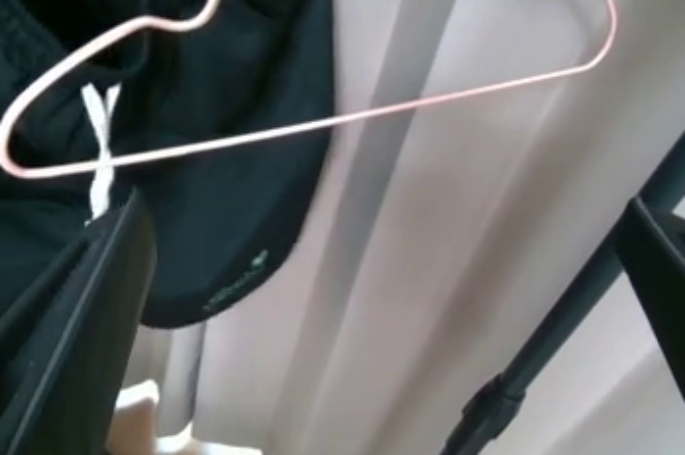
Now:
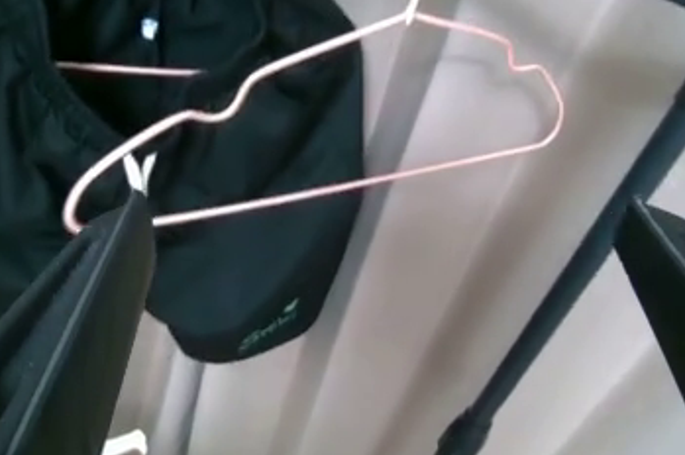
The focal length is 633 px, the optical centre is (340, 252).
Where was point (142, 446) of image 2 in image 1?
[154, 395]
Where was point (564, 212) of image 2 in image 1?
[610, 148]
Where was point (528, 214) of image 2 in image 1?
[567, 151]
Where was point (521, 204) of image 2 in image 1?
[558, 140]
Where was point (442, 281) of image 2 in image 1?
[465, 228]
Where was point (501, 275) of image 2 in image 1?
[533, 221]
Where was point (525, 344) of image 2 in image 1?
[569, 309]
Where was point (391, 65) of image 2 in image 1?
out of view
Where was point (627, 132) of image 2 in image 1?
out of view
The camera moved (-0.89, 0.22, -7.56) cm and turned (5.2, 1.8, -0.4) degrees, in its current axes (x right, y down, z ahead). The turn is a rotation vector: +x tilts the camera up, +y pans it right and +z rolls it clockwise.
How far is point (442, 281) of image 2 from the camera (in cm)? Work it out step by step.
Same point in image 1: (465, 228)
Lens distortion: small
Without the rotation = (465, 228) rotated by (-5.2, -1.8, 0.4) degrees = (444, 286)
Disparity in y = 286 - 281 = 5 px, too small to triangulate
Depth by eye ≈ 74.6 cm
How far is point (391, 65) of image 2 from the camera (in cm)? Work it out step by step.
Same point in image 1: out of view, so can't triangulate
Depth by eye ≈ 61.0 cm
